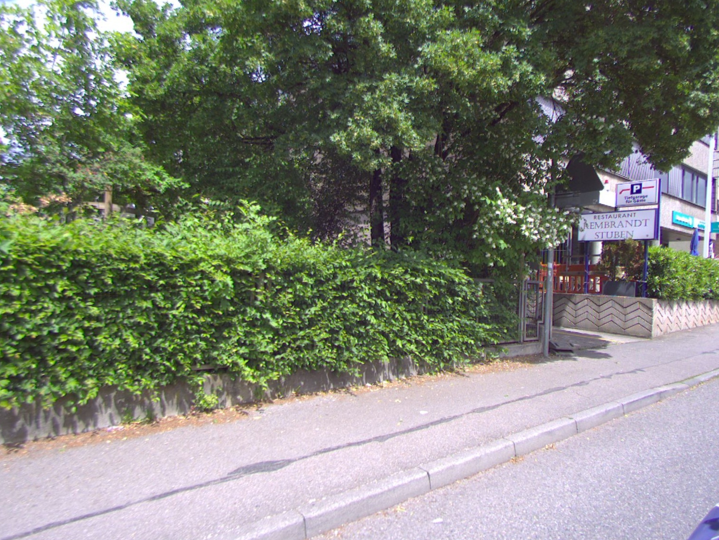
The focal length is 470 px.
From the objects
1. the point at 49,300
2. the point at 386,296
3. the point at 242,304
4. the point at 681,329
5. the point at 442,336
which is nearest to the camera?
the point at 49,300

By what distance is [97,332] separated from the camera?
12.4 feet

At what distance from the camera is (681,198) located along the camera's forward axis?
2117 centimetres

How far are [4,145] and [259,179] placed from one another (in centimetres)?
307

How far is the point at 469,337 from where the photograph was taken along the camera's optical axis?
6.59 meters

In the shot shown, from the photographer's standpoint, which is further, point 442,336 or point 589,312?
point 589,312

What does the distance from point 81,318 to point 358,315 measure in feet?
8.98

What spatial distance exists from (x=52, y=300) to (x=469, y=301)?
4910mm

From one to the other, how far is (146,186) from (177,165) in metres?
0.55

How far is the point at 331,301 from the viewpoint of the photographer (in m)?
5.20

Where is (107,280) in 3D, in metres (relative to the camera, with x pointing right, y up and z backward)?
(-1.96, -0.08, -3.66)

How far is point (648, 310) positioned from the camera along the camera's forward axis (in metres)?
10.9

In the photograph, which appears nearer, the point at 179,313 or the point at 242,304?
the point at 179,313

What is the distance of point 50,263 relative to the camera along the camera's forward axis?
3.61 metres

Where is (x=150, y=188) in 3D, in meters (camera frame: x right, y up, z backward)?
(-3.55, 1.32, -7.98)

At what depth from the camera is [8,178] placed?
5.61 metres

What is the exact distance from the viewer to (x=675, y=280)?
10.9 meters

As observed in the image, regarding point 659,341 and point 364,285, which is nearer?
point 364,285

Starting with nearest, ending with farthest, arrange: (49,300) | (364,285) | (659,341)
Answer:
(49,300) → (364,285) → (659,341)

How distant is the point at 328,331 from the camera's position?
510cm

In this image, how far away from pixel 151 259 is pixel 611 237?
11.0 meters

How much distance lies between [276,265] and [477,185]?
344 centimetres

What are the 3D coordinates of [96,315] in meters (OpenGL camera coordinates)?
(-2.15, -0.36, -3.82)
